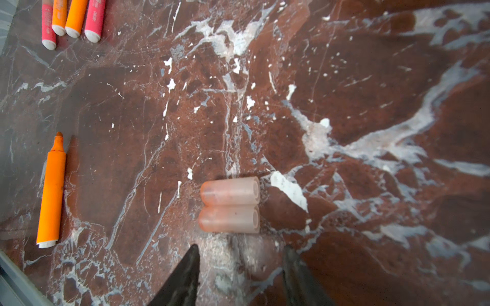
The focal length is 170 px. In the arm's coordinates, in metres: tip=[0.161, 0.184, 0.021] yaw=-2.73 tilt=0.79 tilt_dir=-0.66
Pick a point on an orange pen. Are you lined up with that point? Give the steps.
Orange pen: at (50, 218)
Going straight down, the gripper lands at: (246, 245)
Error right in the picture ≈ -0.221 m
Error up in the picture ≈ 0.007 m
Picture right, in the arm's axes = (cos(yaw), sin(yaw)) = (cos(-2.73), sin(-2.73)) = (-0.916, -0.400)
Picture up, in the arm's axes = (-sin(yaw), cos(yaw)) = (0.400, -0.916)
Move = error right × picture right + error up × picture up = -0.221 × (-0.916, -0.400) + 0.007 × (0.400, -0.916) = (0.205, 0.082) m
Target = tip + move = (0.161, 0.184) + (0.205, 0.082) = (0.366, 0.266) m
Length of the move = √(0.205² + 0.082²) = 0.221 m
Lined up (within 0.02 m)? 0.221 ≥ 0.02, so no
